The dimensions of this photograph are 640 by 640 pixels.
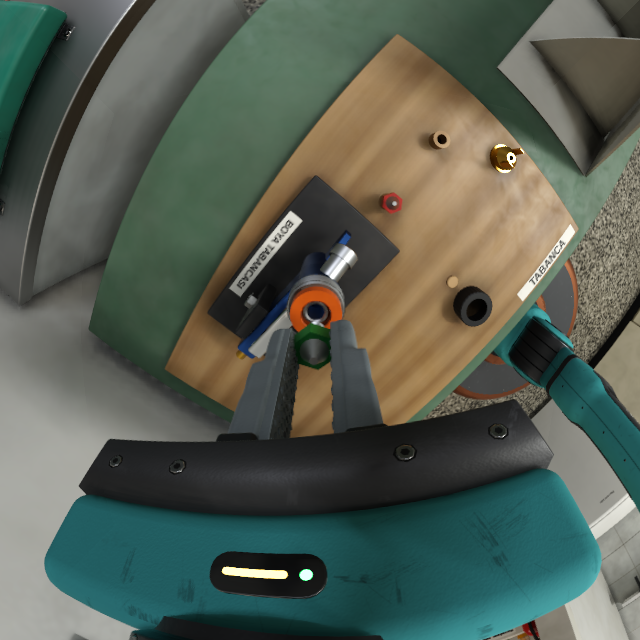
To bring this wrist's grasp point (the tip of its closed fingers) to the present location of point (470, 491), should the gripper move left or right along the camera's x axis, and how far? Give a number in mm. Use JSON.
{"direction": "right", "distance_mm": 30}

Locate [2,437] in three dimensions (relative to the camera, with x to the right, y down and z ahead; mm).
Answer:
(-375, 139, 197)

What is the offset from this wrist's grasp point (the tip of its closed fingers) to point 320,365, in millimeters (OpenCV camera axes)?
(3, 11, -3)

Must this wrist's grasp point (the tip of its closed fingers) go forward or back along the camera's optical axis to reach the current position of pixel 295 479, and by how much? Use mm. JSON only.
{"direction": "back", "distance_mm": 99}

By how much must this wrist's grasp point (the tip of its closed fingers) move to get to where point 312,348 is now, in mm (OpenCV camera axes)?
(-1, 2, -13)

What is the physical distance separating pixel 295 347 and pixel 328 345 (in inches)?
0.62

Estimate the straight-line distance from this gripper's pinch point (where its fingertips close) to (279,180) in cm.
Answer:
21.3

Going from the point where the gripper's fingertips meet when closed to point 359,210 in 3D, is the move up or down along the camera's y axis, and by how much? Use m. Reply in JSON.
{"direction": "up", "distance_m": 0.126}

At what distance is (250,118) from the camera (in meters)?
0.273

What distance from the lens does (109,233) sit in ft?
1.719

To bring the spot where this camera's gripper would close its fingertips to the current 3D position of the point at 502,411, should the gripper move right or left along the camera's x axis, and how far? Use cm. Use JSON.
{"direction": "right", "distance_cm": 4.4}

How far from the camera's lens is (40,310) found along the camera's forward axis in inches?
14.20

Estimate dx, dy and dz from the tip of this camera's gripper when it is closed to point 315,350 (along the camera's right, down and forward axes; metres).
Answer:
(0.001, 0.003, -0.013)

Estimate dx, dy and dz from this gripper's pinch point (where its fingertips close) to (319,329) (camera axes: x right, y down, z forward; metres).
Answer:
(0.003, -0.006, -0.006)

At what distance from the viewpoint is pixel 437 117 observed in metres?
0.258

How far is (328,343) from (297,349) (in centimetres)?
1.5

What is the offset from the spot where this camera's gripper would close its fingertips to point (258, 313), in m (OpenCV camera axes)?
(-0.053, -0.017, 0.122)

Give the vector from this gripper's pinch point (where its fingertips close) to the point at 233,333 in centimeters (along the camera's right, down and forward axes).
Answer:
(-10.5, 0.6, 21.5)

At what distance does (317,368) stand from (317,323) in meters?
0.026

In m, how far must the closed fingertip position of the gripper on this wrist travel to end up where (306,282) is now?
0.047
